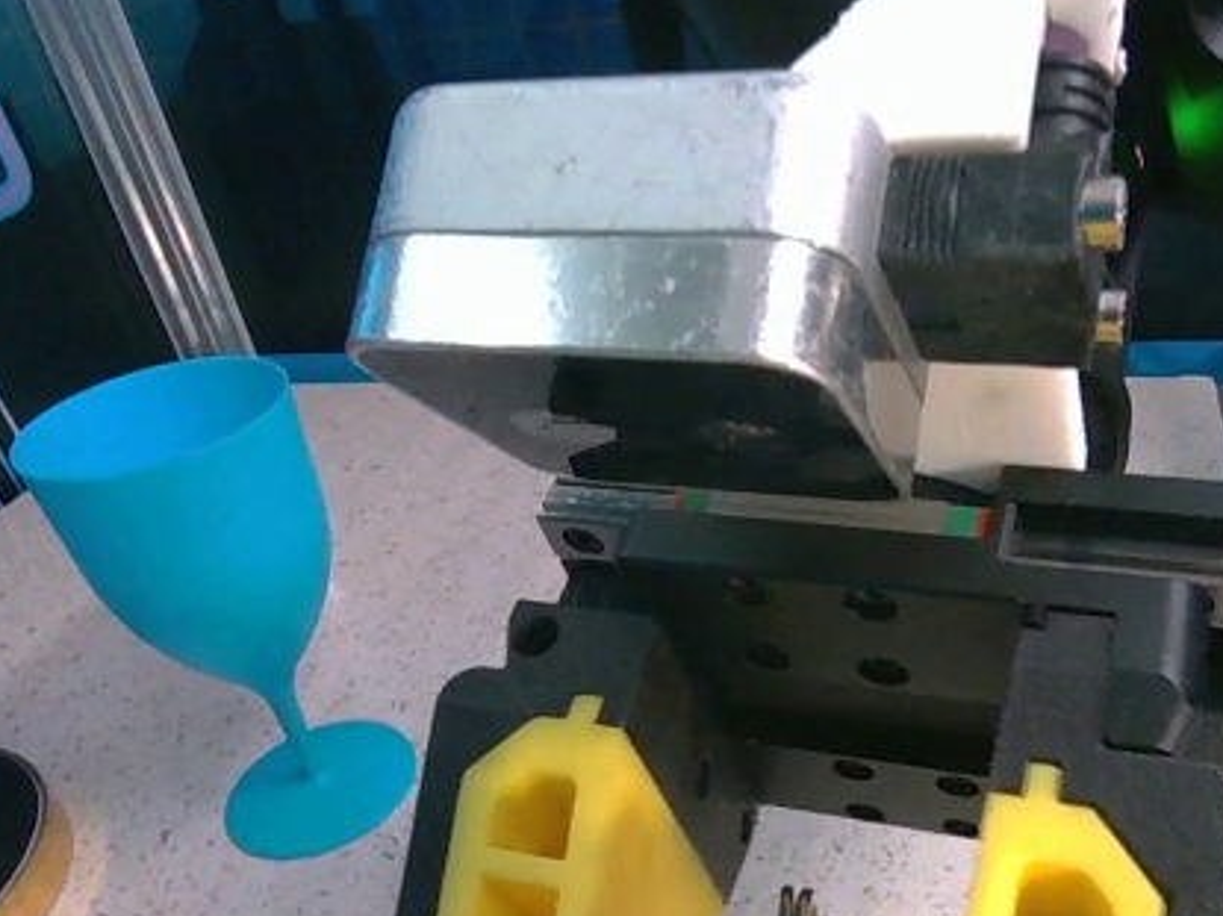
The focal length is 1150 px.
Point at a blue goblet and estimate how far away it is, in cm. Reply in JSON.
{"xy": [169, 475], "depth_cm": 32.7}
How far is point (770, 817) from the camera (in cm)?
41.4
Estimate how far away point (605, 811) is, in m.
0.13
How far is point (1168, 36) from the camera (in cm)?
18.6
